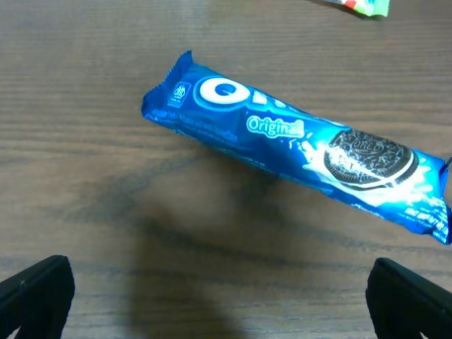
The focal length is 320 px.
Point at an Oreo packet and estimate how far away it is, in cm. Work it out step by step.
Pixel: (387, 179)
Opposite edges: (162, 83), (446, 204)
Size in the image = √((446 − 162)² + (204 − 83)²) = 309 px
Physical size ≈ 17.1 cm
Distance = focal length × physical size / size in the image = 320 × 17.1 / 309 = 17.7 cm
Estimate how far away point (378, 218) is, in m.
0.199
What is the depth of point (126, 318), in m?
0.181
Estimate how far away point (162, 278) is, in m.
0.188
